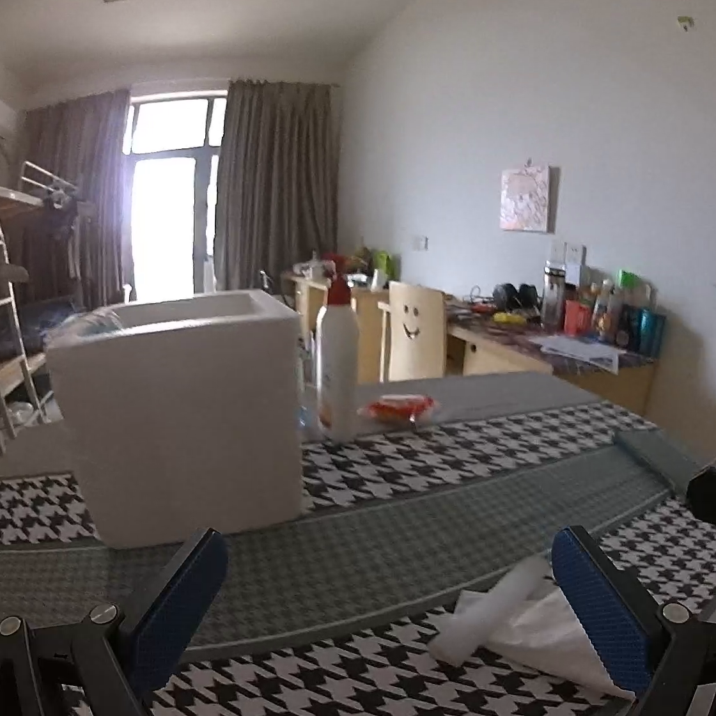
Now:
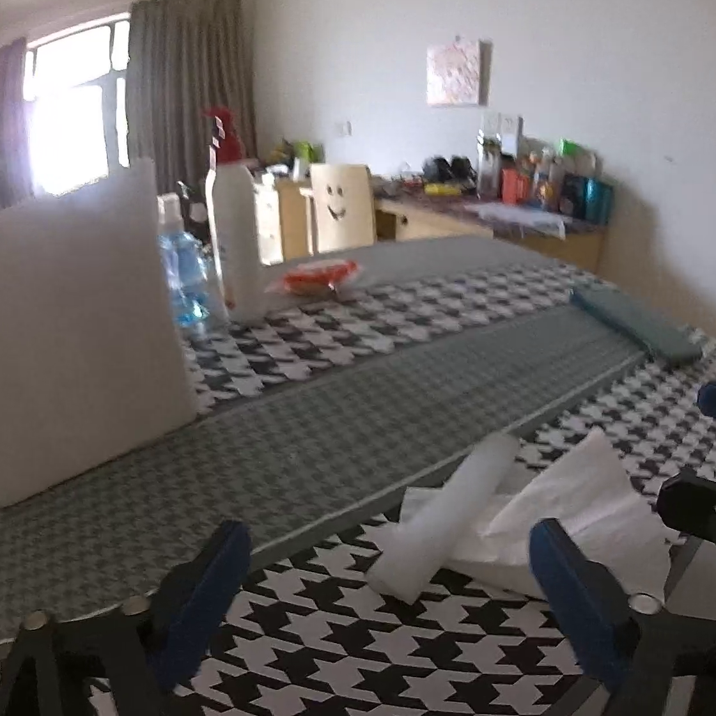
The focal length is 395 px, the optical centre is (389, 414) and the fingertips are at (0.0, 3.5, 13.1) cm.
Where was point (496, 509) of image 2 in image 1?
[524, 609]
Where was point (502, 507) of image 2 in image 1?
[529, 608]
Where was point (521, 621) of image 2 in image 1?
[533, 687]
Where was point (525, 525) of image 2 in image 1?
[543, 619]
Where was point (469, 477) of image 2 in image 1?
[508, 586]
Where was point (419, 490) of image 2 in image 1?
[471, 593]
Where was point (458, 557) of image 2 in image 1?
[494, 639]
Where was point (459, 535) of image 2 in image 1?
[496, 624]
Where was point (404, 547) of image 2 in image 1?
[455, 630]
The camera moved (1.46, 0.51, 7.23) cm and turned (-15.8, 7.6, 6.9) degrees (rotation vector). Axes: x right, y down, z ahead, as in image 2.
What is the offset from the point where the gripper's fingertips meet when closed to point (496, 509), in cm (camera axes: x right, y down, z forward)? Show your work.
In image 1: (524, 609)
Lens distortion: too large to triangulate
Depth ~ 16.7 cm
Right of the camera ~ 4.8 cm
Down from the camera ~ 4.2 cm
Offset = (right, down, depth) - fingertips = (4.8, 4.2, 16.7) - (0.0, 3.5, 13.1) = (4.8, 0.7, 3.6) cm
Between the fingers? no
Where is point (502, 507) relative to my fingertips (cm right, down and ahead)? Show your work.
In image 1: (529, 608)
Lens distortion: too large to triangulate
Depth ~ 16.6 cm
Right of the camera ~ 5.0 cm
Down from the camera ~ 4.1 cm
Offset = (right, down, depth) - fingertips = (5.0, 4.1, 16.6) - (0.0, 3.5, 13.1) = (5.0, 0.6, 3.5) cm
Between the fingers? no
